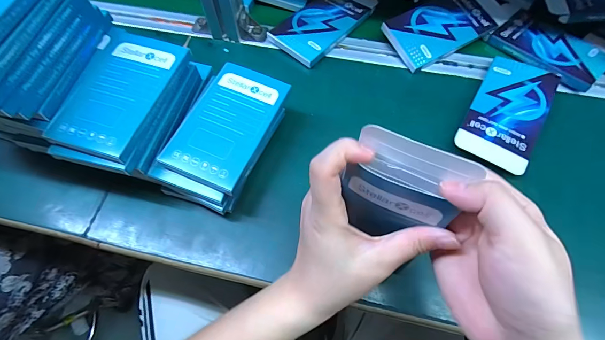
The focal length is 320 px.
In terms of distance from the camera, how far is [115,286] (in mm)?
661

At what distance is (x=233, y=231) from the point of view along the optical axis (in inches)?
12.44

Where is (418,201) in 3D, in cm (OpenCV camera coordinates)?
(7.5, 2.1, 20.5)

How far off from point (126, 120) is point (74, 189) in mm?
133

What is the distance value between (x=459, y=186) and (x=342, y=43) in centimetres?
31.3

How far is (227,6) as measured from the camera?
38.8 cm

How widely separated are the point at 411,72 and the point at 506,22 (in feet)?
0.509

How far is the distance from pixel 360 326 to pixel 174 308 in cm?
30.2

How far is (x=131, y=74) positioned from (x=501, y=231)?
1.072 feet

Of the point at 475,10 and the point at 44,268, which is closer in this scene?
the point at 475,10

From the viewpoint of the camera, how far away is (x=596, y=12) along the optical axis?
1.307 ft

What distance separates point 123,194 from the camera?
1.087 ft

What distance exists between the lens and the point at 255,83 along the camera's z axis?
33.0cm

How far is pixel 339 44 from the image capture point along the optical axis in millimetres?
431

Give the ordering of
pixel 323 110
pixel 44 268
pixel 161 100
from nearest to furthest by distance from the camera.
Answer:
1. pixel 161 100
2. pixel 323 110
3. pixel 44 268

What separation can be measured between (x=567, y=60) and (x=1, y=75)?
1.910 feet

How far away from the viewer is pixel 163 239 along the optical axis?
0.311m

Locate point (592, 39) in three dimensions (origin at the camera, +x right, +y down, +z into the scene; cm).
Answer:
(38.1, -17.2, 41.5)

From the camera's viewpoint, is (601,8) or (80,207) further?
(601,8)

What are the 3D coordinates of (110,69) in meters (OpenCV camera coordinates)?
(-0.186, -0.097, 0.307)

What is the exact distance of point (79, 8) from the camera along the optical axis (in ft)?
0.953

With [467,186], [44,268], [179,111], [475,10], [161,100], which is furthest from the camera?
[44,268]

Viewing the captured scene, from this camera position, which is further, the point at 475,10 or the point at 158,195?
the point at 475,10
